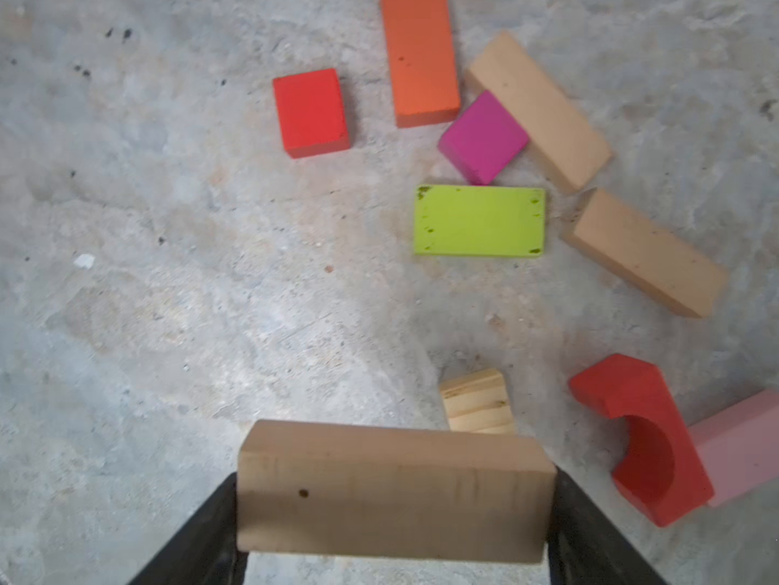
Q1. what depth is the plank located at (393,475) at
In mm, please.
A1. Around 85 mm.

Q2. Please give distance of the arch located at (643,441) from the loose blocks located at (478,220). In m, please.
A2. Around 0.128 m.

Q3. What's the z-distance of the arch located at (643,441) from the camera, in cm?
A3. Around 17.6 cm.

